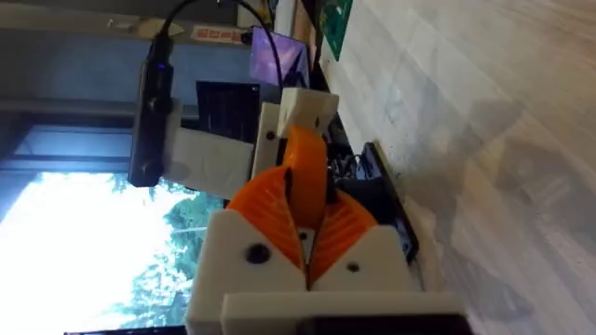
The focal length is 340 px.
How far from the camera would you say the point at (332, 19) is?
733 millimeters
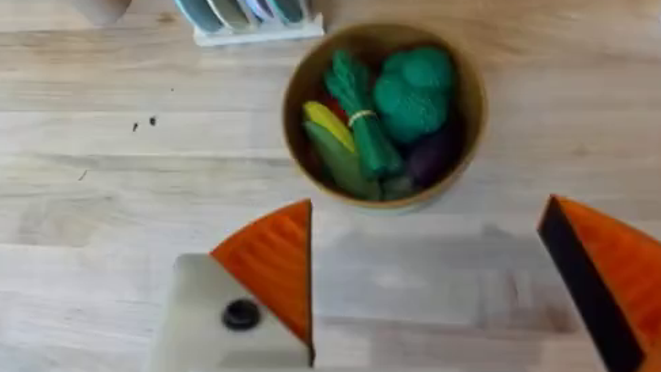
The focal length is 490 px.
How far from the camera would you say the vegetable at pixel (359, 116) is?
361 millimeters
